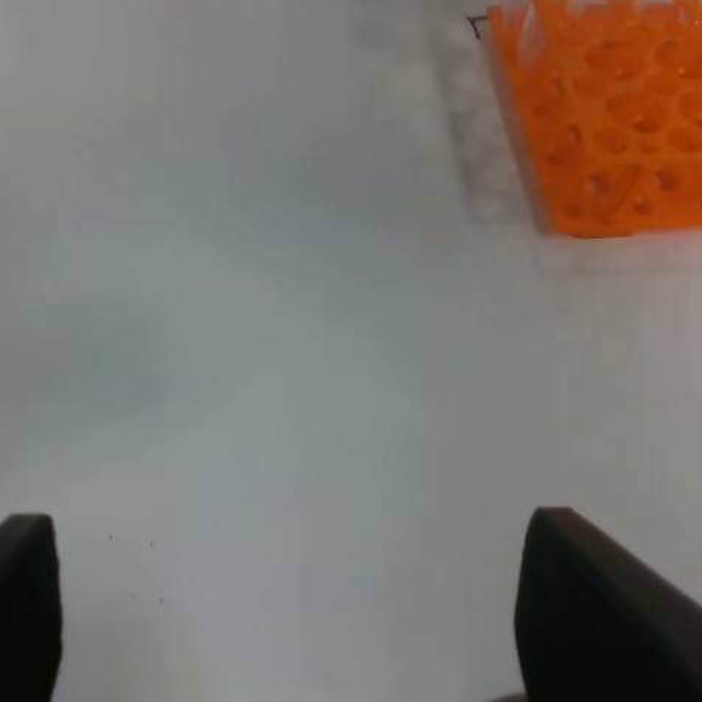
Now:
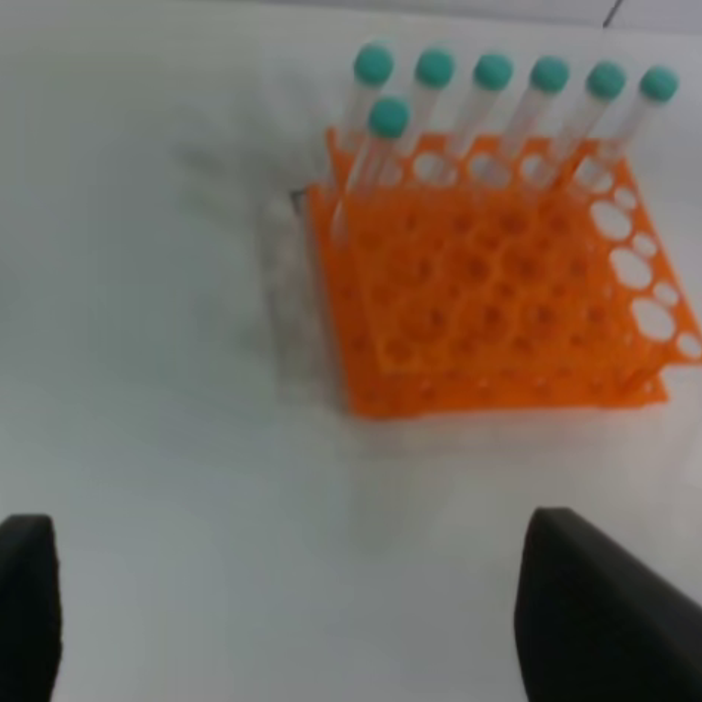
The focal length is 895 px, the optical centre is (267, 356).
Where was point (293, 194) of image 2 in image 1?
[473, 20]
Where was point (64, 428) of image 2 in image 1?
[236, 250]
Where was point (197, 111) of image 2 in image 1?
out of view
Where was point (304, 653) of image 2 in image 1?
[510, 473]
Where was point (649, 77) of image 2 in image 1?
out of view
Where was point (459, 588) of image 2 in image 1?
[691, 412]
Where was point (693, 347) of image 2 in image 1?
out of view
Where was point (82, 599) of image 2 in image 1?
[263, 410]
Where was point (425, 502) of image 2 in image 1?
[644, 324]
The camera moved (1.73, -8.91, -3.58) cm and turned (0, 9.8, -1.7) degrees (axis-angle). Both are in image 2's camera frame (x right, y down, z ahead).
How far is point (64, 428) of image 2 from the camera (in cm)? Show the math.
In image 1: (236, 250)
Lens distortion: small
Without the rotation = (236, 250) rotated by (0, -9.8, 1.7) degrees = (84, 245)
Parallax in y = 245 - 428 = -183 px
Pixels from centre = 245 - 356 = -111 px
Depth = (focal length * move down - pixels from centre * move ahead) / parallax = (895 * (-8.91) - (-111) * (-3.58)) / (-183) = (-7974.45 - 397.38) / (-183) = -8371.83 / (-183) = 45.7 cm
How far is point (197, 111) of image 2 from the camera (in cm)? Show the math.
In image 1: out of view, so can't triangulate
Depth ≈ 59.8 cm
